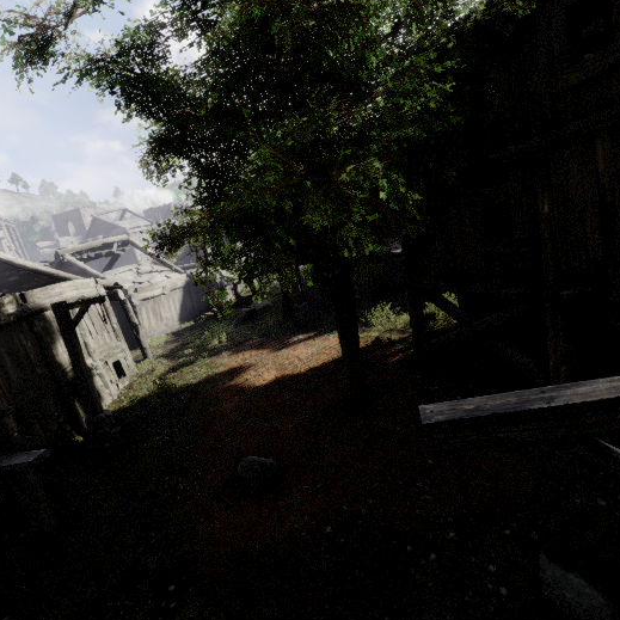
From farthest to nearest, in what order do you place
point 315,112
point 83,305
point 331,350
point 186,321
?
point 186,321, point 331,350, point 83,305, point 315,112

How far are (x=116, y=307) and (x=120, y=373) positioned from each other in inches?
270

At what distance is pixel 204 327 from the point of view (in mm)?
23665

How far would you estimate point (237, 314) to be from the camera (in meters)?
25.1

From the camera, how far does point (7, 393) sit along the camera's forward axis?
424 inches

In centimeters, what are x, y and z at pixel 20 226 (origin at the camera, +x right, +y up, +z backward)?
(-4528, 1313, -5870)

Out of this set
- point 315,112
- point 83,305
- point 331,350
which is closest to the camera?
point 315,112

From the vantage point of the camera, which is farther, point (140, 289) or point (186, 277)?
point (186, 277)

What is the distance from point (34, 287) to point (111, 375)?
209 inches

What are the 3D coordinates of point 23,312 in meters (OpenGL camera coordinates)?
(-9.18, -0.07, -12.06)

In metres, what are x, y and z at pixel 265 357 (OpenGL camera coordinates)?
(-1.94, -2.09, -16.79)

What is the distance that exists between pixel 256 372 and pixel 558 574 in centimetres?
1146

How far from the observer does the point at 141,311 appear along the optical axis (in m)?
22.3

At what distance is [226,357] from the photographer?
17.8 m

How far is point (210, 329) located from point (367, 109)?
18.2 metres

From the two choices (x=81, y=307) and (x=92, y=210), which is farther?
(x=92, y=210)

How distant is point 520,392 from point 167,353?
20.2 metres

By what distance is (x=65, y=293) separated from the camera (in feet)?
47.5

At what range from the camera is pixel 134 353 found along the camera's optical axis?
69.2 ft

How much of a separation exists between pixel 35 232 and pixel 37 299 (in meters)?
62.6

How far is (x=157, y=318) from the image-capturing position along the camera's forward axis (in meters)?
23.7

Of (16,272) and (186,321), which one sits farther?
(186,321)

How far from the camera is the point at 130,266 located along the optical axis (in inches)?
956
